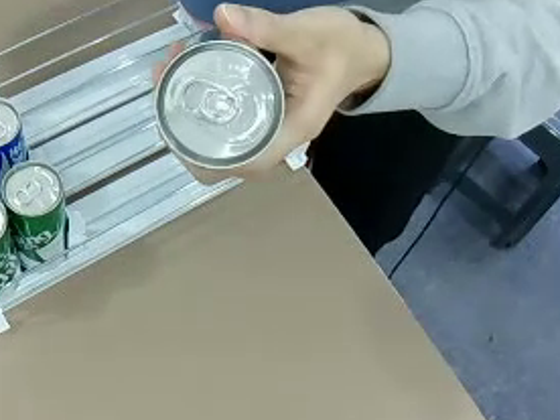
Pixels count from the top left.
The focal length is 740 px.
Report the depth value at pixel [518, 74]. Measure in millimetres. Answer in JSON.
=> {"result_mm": 523}
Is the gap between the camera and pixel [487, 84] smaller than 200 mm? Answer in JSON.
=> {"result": false}
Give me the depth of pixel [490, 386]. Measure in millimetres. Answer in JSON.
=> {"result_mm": 1729}
